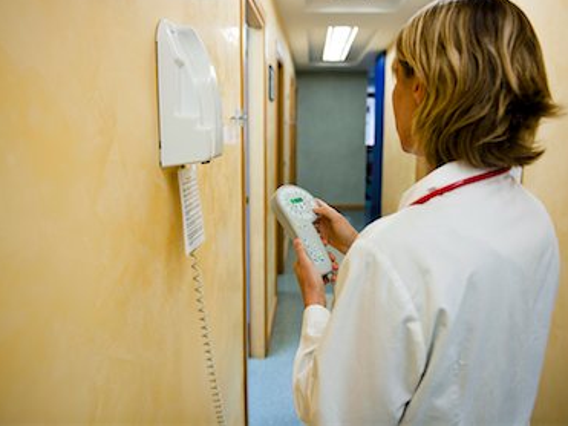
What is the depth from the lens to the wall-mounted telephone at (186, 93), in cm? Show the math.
Opposite edges: (188, 26), (192, 164)
True size across the view ~ 26.3 cm
Apparent size = sqrt((192 - 188)**2 + (164 - 26)**2) = 138 px
Focal length ~ 420 px
Distance from the camera = focal length * true size / apparent size = 420 * 26.3 / 138 = 80.0 cm
